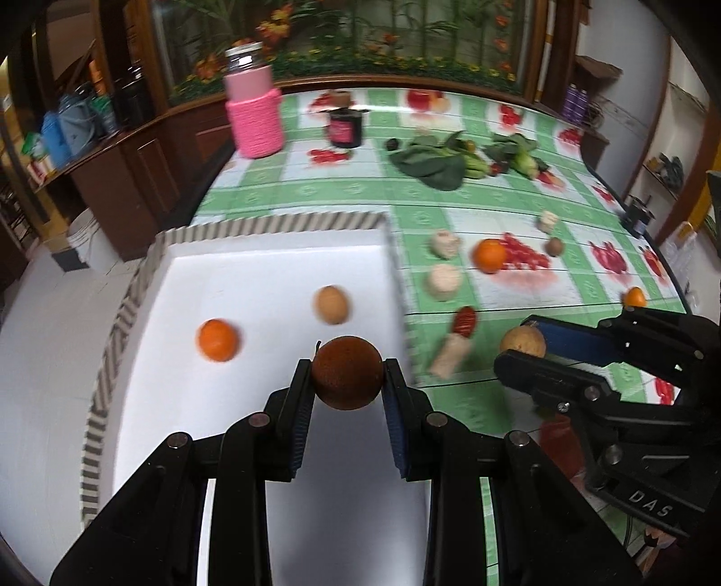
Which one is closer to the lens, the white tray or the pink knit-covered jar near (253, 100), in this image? white tray
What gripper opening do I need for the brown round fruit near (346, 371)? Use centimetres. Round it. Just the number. 3
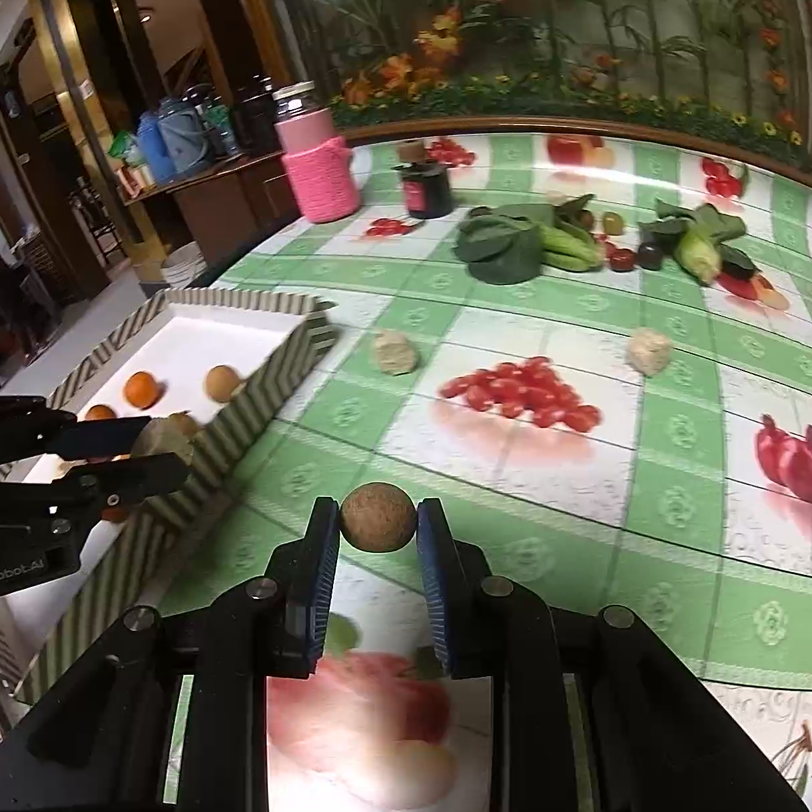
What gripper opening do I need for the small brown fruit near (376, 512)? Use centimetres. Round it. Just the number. 2
